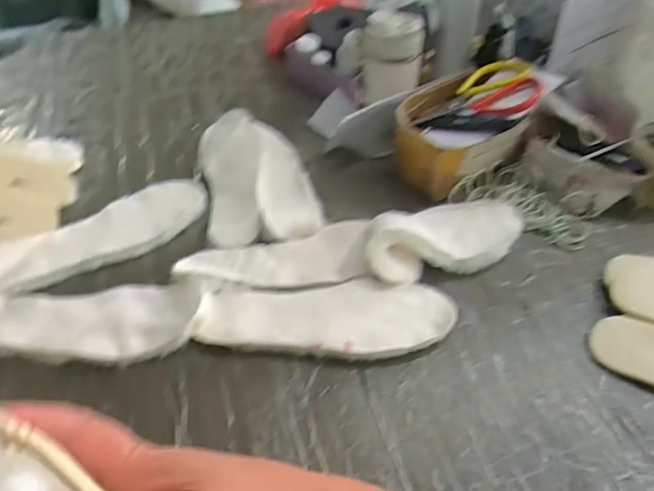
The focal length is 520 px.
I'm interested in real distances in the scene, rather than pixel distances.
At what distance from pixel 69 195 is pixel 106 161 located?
3.67 inches

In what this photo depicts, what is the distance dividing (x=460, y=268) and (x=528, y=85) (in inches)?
11.30

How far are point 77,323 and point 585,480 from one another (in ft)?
1.680

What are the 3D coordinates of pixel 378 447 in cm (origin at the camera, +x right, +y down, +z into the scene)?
(4.6, 18.3, 46.7)

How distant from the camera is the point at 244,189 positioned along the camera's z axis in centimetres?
68.2

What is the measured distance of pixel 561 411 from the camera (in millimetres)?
486

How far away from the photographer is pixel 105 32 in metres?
1.012

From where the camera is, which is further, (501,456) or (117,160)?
(117,160)

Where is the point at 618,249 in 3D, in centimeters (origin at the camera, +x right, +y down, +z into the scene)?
(35.1, 0.5, 62.3)

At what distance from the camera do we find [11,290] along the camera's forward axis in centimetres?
57.9

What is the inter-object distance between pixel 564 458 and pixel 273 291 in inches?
12.72

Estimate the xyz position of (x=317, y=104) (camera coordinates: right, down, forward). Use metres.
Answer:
(-0.015, -0.229, 0.841)

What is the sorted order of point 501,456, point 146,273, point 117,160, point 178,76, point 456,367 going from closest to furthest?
point 501,456, point 456,367, point 146,273, point 117,160, point 178,76

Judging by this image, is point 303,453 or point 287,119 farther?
point 287,119

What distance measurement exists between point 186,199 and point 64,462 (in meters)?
0.496

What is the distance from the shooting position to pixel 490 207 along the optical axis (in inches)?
25.71

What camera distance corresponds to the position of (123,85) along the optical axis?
2.997ft

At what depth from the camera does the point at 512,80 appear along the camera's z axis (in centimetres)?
70.8

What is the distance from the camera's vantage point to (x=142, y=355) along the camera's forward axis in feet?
1.722

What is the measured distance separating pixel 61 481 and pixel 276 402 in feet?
0.992

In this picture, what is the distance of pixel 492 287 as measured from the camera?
1.943 feet

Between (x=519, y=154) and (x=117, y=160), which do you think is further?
(x=117, y=160)

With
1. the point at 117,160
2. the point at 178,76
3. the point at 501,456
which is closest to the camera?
the point at 501,456
